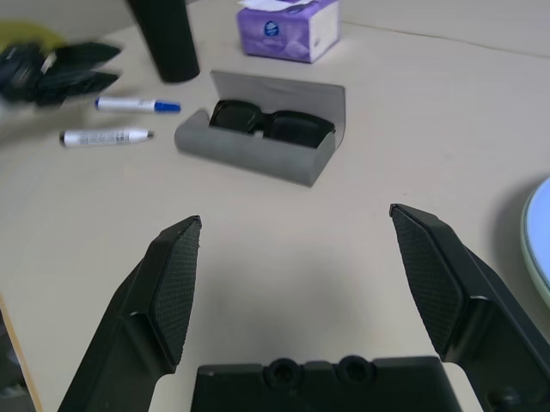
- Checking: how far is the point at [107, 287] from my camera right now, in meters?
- 0.257 m
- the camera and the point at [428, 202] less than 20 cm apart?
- no
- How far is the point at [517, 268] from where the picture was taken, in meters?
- 0.224 m
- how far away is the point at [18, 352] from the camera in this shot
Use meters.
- 0.229 m
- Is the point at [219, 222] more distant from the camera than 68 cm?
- no
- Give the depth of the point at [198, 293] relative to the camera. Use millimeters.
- 244 mm
